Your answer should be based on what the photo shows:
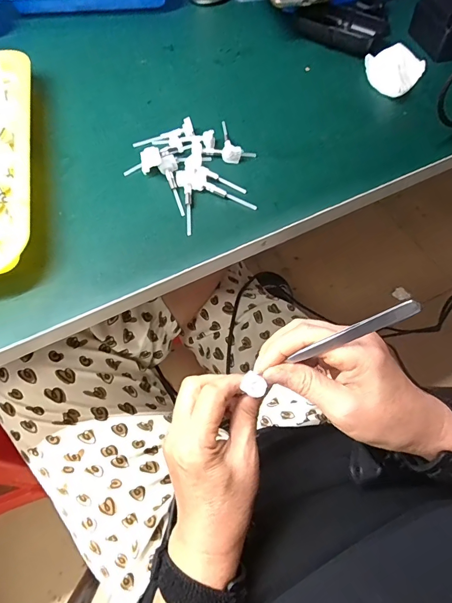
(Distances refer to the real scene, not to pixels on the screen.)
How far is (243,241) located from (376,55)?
0.293 m

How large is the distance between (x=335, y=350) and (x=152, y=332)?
0.909 feet

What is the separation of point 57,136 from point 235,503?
0.399m

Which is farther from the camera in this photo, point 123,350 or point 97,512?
point 123,350

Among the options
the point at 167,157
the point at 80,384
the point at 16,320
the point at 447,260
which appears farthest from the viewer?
the point at 447,260

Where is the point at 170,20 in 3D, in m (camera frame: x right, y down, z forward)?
(-0.078, -0.393, 0.521)

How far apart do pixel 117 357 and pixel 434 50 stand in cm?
52.1

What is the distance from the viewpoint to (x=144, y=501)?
1.282ft

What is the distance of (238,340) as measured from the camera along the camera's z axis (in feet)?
1.668

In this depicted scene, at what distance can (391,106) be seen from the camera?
0.408m

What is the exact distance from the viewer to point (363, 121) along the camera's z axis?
405 millimetres

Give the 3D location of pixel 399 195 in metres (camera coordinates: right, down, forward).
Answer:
(0.547, -0.334, 1.173)

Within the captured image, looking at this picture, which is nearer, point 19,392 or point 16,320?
point 16,320

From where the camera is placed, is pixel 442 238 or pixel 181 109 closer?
pixel 181 109

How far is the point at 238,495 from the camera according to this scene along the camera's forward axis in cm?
25.7

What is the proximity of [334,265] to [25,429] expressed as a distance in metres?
0.908

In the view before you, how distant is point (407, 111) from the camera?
0.400 metres

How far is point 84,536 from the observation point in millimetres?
393

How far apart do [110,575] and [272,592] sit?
0.200 m

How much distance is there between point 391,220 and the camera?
1145 millimetres

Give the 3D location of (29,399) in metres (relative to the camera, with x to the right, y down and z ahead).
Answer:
(-0.205, 0.102, 0.387)

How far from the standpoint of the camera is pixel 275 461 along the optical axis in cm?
37.8

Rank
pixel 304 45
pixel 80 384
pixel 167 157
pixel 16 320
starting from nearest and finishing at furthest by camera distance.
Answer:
pixel 16 320 → pixel 167 157 → pixel 80 384 → pixel 304 45
